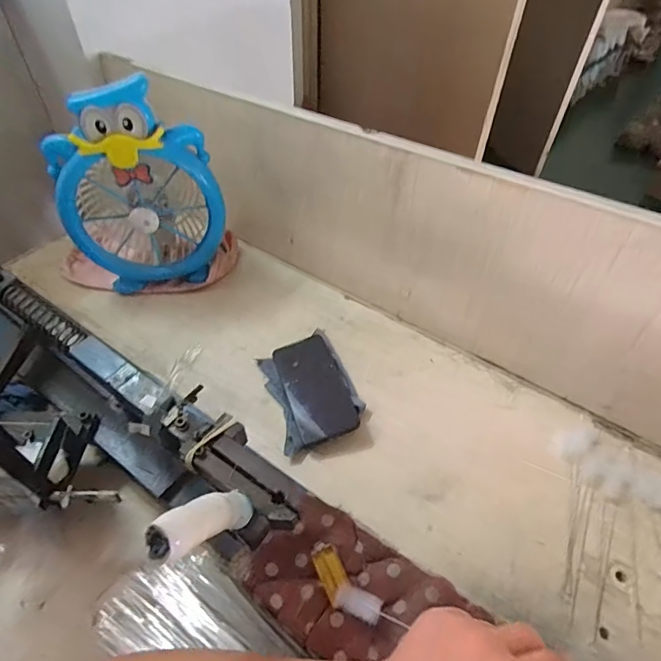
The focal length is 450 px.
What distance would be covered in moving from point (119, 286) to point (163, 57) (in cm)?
53.6

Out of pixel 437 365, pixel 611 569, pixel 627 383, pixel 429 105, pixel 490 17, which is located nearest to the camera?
pixel 611 569

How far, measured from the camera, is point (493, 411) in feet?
1.957

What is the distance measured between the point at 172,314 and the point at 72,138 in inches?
10.94

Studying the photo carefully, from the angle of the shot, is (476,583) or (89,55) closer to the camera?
(476,583)

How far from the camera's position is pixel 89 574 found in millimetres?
475

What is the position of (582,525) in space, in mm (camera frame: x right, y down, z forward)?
(283, 220, 503)

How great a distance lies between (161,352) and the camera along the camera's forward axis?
681 millimetres

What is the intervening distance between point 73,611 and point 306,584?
9.77 inches

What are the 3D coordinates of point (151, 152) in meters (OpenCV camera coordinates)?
(-0.243, -0.241, 0.607)

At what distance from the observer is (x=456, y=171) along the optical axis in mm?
509

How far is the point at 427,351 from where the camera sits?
2.176 ft

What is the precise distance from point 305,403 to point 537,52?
80.74 inches

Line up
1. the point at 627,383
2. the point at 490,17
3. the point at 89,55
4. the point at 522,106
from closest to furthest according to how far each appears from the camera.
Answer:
the point at 627,383, the point at 89,55, the point at 490,17, the point at 522,106

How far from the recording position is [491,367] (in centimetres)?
64.7

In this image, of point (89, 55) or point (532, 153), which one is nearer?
point (89, 55)

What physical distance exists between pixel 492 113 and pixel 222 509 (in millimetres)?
1269

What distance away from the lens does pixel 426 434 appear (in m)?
0.578

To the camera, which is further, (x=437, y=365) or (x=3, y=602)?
(x=437, y=365)

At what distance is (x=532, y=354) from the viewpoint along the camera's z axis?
1.990 feet

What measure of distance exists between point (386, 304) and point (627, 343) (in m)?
0.324

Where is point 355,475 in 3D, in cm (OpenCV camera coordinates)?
(3.1, 17.7, 54.4)

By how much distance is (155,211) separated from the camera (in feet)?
2.190
